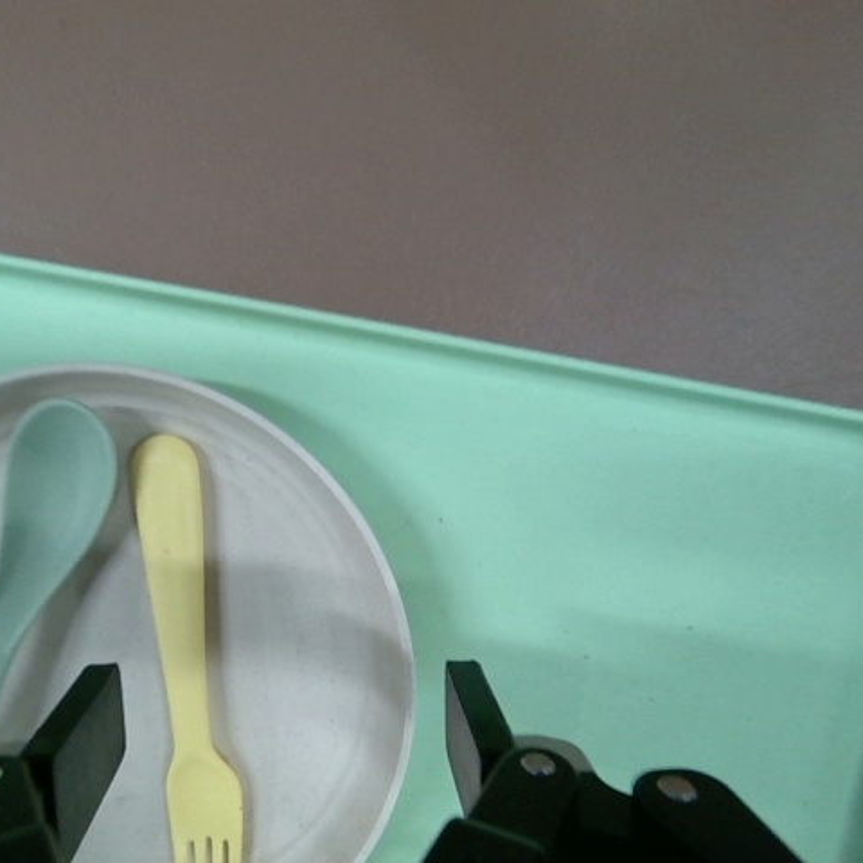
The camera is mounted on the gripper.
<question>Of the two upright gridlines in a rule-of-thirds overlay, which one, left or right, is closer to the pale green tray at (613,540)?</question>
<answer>right</answer>
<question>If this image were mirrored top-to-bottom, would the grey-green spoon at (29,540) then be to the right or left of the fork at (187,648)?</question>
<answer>left</answer>
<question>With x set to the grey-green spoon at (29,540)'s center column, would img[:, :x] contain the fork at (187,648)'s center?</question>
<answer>no</answer>
